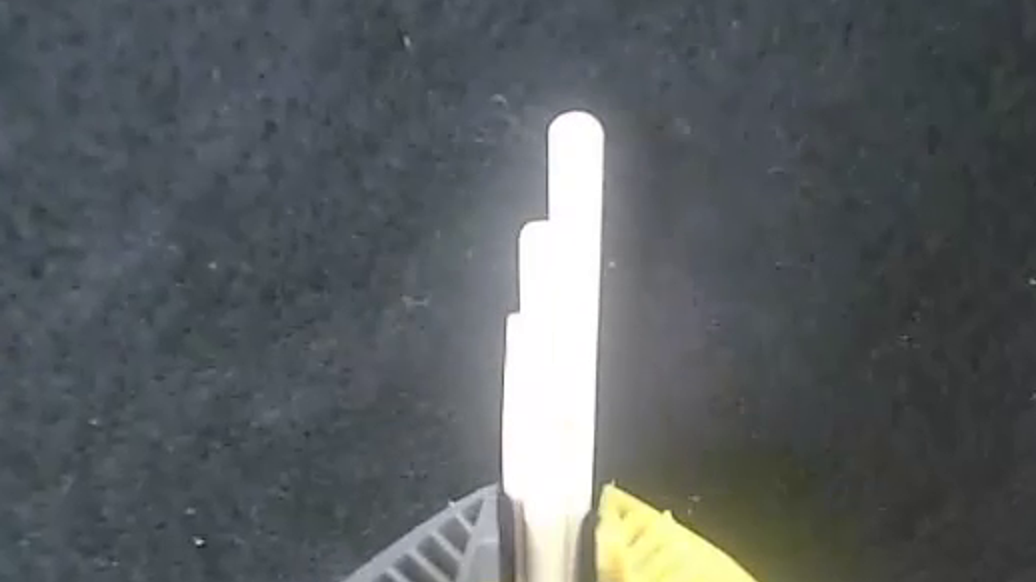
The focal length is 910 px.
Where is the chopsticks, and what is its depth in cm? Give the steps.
Location: (563, 319)
Edges: (503, 493), (593, 496)
Size in pixels = √((593 − 503)² + (496 − 493)²) = 90 px
True size ≈ 1.2 cm
Depth = focal length × true size / size in pixels = 910 × 1.2 / 90 = 12.1 cm
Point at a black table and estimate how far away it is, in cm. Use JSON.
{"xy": [1001, 219], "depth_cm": 12.9}
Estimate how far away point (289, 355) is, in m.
0.125
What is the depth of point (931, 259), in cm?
13.0
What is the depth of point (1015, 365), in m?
0.137
